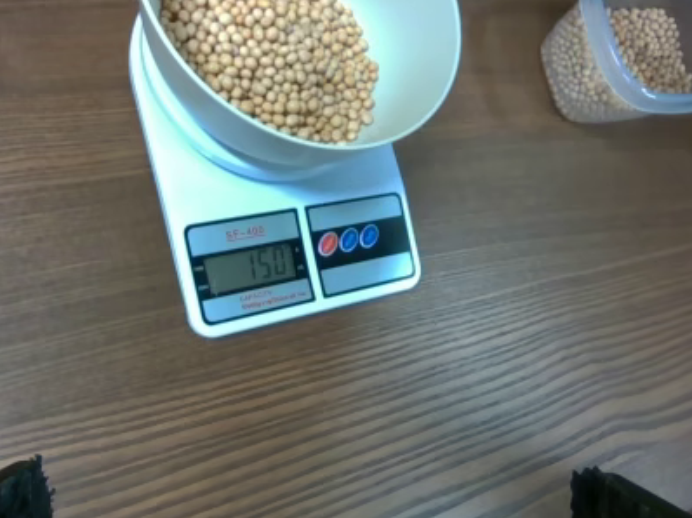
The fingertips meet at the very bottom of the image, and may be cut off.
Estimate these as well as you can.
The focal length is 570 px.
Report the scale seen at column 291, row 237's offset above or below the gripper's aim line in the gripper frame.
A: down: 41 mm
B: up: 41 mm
A
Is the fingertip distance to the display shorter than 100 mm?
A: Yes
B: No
B
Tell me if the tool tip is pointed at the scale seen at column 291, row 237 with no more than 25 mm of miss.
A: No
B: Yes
A
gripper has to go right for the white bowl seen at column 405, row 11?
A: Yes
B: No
A
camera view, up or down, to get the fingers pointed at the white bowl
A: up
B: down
A
